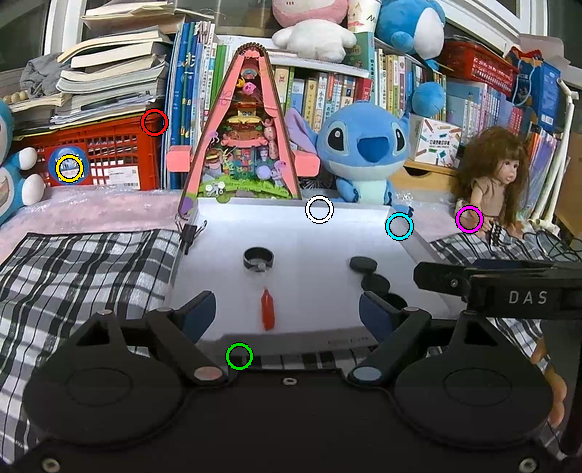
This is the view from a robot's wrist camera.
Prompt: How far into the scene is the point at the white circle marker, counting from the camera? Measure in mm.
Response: about 398 mm

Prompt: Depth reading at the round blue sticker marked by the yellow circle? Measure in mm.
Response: about 375 mm

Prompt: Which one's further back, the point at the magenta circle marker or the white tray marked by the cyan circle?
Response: the point at the magenta circle marker

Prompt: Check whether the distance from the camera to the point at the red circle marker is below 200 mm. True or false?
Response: false

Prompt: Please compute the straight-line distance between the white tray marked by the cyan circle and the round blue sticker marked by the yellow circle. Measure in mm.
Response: about 591 mm

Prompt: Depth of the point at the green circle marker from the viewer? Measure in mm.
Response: about 200 mm

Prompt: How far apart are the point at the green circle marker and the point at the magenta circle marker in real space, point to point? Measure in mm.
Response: about 499 mm

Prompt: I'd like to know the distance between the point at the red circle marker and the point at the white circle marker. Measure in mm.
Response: about 300 mm

